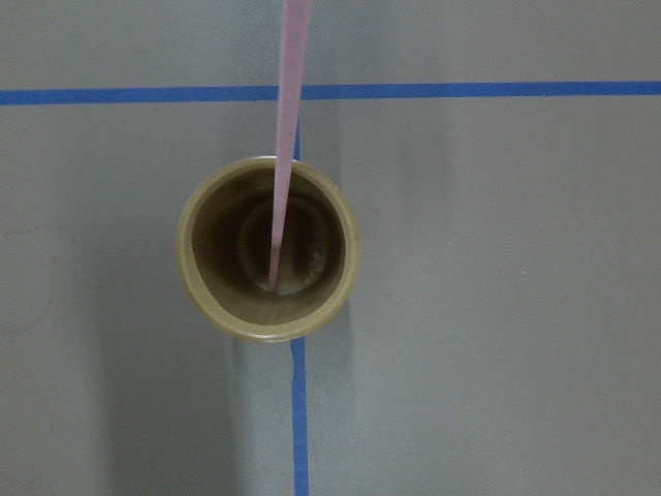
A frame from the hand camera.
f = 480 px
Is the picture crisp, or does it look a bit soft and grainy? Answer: A bit soft and grainy
Does the point at x=542, y=88 appear closer to the camera than the pink chopstick at x=282, y=177 in this picture? Answer: No.
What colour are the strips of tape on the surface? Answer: The strips of tape are blue.
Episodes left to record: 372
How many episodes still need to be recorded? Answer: 372 episodes
the depth at the tan cup at x=207, y=280 (meters)? Leave out the unit. Answer: 0.225
Say whether the point at x=200, y=432 is located less than 0.6 meters from the camera that shot this. Answer: Yes.
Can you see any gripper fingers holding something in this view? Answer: No gripper fingers visible
